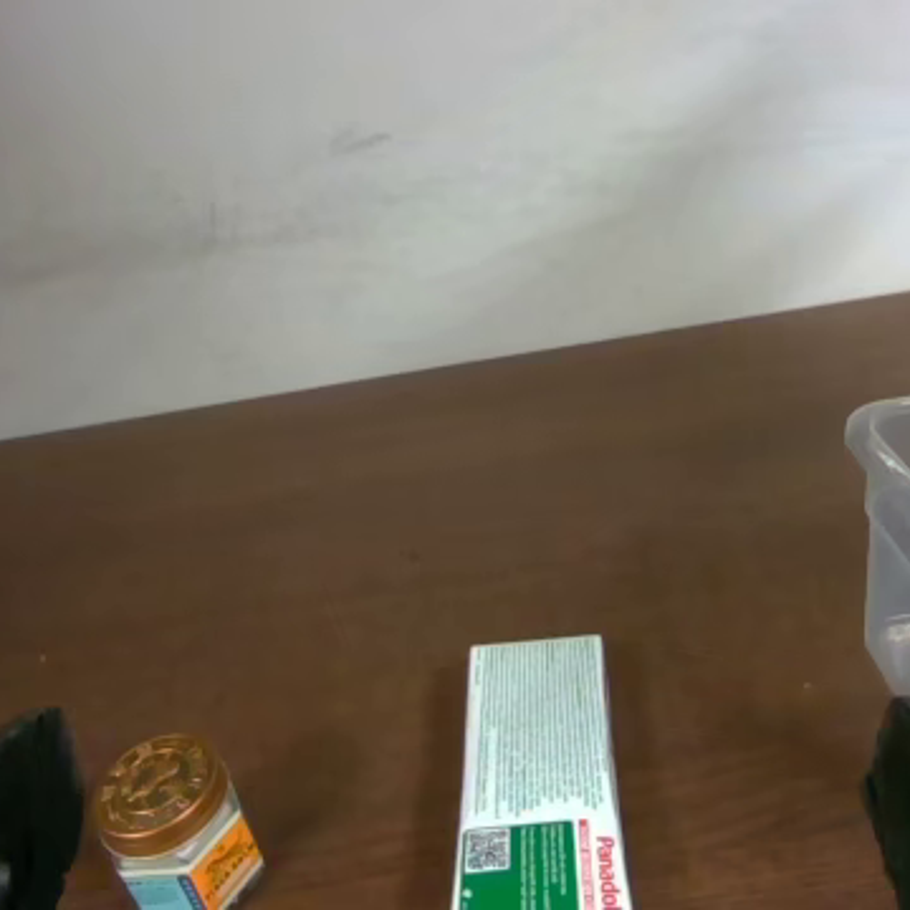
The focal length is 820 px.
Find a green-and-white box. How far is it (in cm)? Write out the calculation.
Location: (539, 825)
Endpoints: (463, 772), (612, 772)
Span in pixels = 612 - 463 = 149 px
Actual span ≈ 4.8 cm
Depth = focal length * actual span / span in pixels = 820 * 4.8 / 149 = 26.4 cm
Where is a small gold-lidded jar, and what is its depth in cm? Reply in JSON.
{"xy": [173, 830], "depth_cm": 23.8}
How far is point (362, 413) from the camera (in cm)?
58.3
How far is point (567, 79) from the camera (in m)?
0.541
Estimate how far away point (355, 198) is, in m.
0.571
